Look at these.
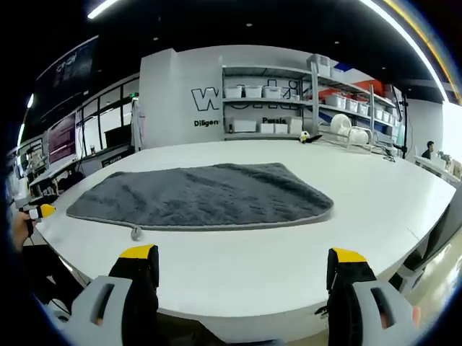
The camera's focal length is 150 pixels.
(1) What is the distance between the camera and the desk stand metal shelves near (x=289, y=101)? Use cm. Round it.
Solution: 211 cm
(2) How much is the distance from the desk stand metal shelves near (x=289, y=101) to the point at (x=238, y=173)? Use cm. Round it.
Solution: 221 cm
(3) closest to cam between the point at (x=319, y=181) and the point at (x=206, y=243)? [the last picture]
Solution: the point at (x=206, y=243)
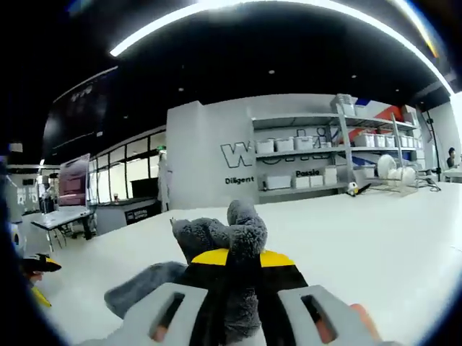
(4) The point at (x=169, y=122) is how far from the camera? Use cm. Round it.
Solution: 278 cm
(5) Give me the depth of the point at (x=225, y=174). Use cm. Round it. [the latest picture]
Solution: 283 cm
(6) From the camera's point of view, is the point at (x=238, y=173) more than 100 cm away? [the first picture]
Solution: no
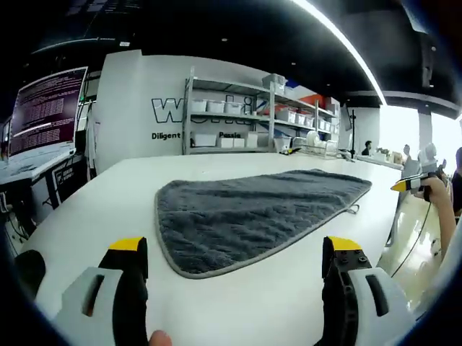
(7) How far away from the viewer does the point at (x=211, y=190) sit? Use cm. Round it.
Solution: 38 cm
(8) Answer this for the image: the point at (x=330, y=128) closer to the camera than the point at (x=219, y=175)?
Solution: no
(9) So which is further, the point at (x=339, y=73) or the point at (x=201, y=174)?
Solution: the point at (x=339, y=73)
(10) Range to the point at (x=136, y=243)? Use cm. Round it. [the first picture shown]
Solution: 19 cm
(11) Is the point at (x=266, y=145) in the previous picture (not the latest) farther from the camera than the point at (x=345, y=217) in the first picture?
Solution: yes
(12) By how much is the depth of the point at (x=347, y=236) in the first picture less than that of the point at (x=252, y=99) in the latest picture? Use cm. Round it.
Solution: 297 cm
